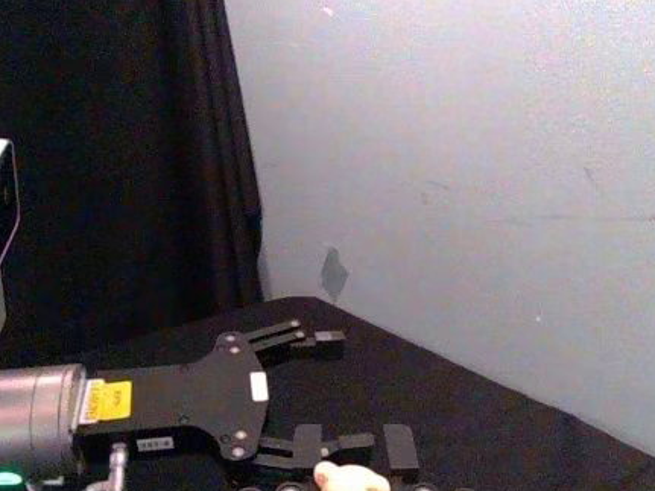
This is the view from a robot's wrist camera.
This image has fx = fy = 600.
Prompt: In terms of depth, which comes first from the camera: the spot at column 53, row 157 or the spot at column 593, row 395?
Response: The spot at column 593, row 395.

Prompt: What's the distance between the spot at column 625, row 139 and the spot at column 593, row 395? No need to be exact.
Response: About 211 millimeters.

Prompt: Camera distance of the spot at column 566, row 167? No need to be exact.
Response: About 466 millimeters.

